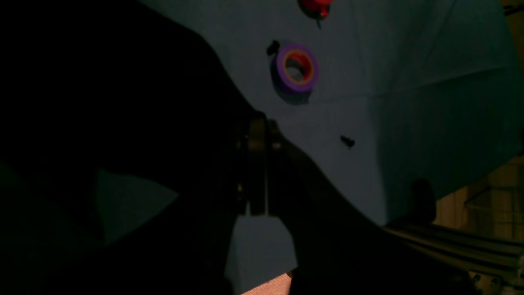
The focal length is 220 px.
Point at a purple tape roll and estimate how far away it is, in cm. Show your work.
Pixel: (293, 54)
Edges: (295, 43), (295, 93)
Size in pixels = 93 − 43 = 50 px
Actual size ≈ 5.2 cm
Depth = focal length × actual size / size in pixels = 220 × 5.2 / 50 = 22.9 cm
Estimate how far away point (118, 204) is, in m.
0.17
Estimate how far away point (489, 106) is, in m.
0.46
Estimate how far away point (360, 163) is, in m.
0.28
